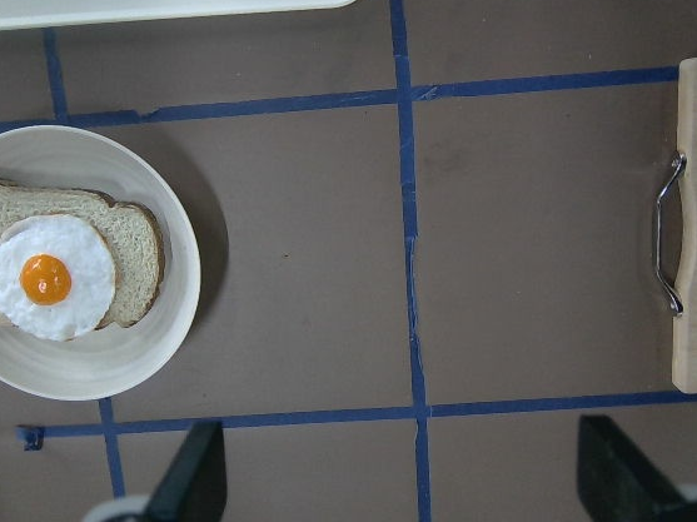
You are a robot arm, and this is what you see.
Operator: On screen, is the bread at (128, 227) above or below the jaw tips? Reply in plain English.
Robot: In the 2D image, the bread at (128, 227) is above the jaw tips.
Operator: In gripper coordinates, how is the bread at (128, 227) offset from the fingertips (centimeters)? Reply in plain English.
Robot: I'd say 17.2 cm left, 2.6 cm up and 25.5 cm forward.
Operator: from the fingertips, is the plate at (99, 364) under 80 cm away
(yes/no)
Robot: Yes.
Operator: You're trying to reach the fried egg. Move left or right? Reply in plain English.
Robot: It's left for the fried egg.
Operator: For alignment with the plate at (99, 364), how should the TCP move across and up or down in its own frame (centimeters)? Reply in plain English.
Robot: The alignment correction needed for the plate at (99, 364) in gripper coordinates is 20.4 cm left and 8.0 cm down.
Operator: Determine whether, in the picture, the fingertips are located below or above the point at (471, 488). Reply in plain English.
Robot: The fingertips appear above the point at (471, 488) in the picture.
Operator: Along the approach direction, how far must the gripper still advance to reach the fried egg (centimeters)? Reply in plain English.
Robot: Looks like 24.3 cm.
